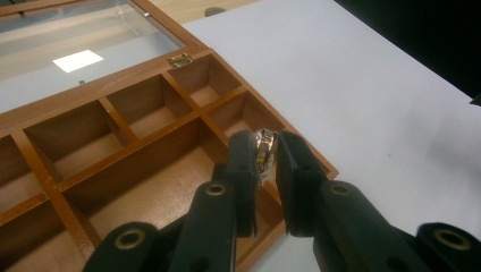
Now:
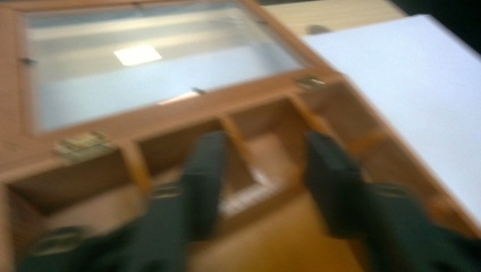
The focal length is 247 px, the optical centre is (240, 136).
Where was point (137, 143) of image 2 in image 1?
[26, 130]
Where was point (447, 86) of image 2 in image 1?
[323, 44]
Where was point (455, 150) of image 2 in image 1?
[325, 94]
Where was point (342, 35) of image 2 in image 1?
[230, 14]
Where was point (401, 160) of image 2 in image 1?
[259, 107]
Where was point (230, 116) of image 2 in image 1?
[109, 97]
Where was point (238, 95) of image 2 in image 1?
[116, 80]
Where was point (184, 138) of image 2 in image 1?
[73, 122]
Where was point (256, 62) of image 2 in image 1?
[149, 50]
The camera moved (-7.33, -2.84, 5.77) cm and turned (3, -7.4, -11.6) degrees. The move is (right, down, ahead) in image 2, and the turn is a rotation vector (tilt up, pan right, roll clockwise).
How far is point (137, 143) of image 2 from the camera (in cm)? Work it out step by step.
Match in image 1: (26, 130)
Lens distortion: small
With the camera's turn undone = (26, 130) rotated by (-3, 7.4, 11.6) degrees = (81, 107)
Shift in x = 81 − 137 = -56 px
Pixels from centre = 81 − 240 = -159 px
Depth = (focal length × move right − pixels from centre × move ahead) ÷ shift = (247 × (-7.33) − (-159) × 5.77) ÷ (-56) = (-1810.51 − (-917.43)) ÷ (-56) = -893.08 ÷ (-56) = 15.9 cm
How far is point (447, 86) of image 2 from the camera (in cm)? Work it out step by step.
Match in image 1: (323, 44)
Lens distortion: small
With the camera's turn undone = (323, 44) rotated by (-3, 7.4, 11.6) degrees = (375, 76)
Shift in x = 375 − 447 = -72 px
Pixels from centre = 375 − 240 = 135 px
Depth = (focal length × move right − pixels from centre × move ahead) ÷ shift = (247 × (-7.33) − 135 × 5.77) ÷ (-72) = (-1810.51 − 778.95) ÷ (-72) = -2589.46 ÷ (-72) = 36.0 cm
